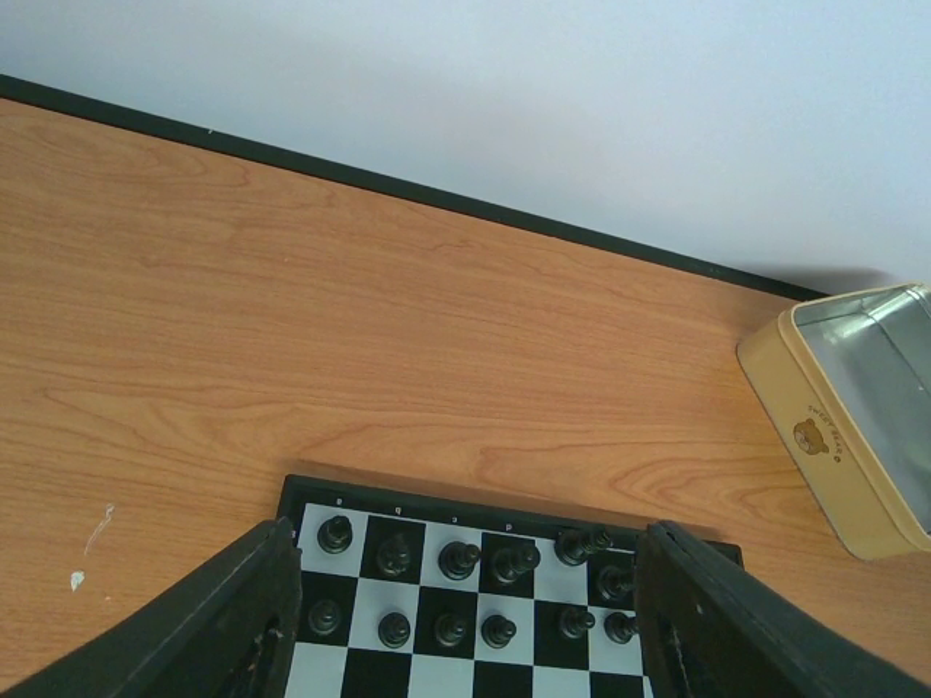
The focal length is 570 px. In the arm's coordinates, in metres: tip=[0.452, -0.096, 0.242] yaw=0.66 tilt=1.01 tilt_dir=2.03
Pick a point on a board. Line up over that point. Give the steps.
Board: at (344, 662)
Spot straight below the gripper: (334, 645)
Error right in the picture ≈ 0.004 m
Error up in the picture ≈ -0.007 m
Picture right, in the arm's axes = (cos(yaw), sin(yaw)) = (cos(0.66), sin(0.66)) = (0.790, 0.613)
Picture up, in the arm's axes = (-sin(yaw), cos(yaw)) = (-0.613, 0.790)
Move = error right · picture right + error up · picture up = 0.004 · (0.790, 0.613) + (-0.007) · (-0.613, 0.790) = (0.007, -0.003) m
Target = tip + move = (0.452, -0.096) + (0.007, -0.003) = (0.459, -0.099) m
Length of the move = √(0.007² + (-0.003)²) = 0.008 m
Lined up to begin with (within 0.02 m)? 0.008 < 0.02, so yes
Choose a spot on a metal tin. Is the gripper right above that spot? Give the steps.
Metal tin: at (829, 413)
Spot straight below the gripper: (334, 645)
Error right in the picture ≈ 0.318 m
Error up in the picture ≈ 0.148 m
Picture right, in the arm's axes = (cos(yaw), sin(yaw)) = (cos(0.66), sin(0.66)) = (0.790, 0.613)
Picture up, in the arm's axes = (-sin(yaw), cos(yaw)) = (-0.613, 0.790)
Move = error right · picture right + error up · picture up = 0.318 · (0.790, 0.613) + 0.148 · (-0.613, 0.790) = (0.160, 0.312) m
Target = tip + move = (0.452, -0.096) + (0.160, 0.312) = (0.612, 0.216) m
Length of the move = √(0.160² + 0.312²) = 0.351 m
Lined up (within 0.02 m)? 0.351 ≥ 0.02, so no
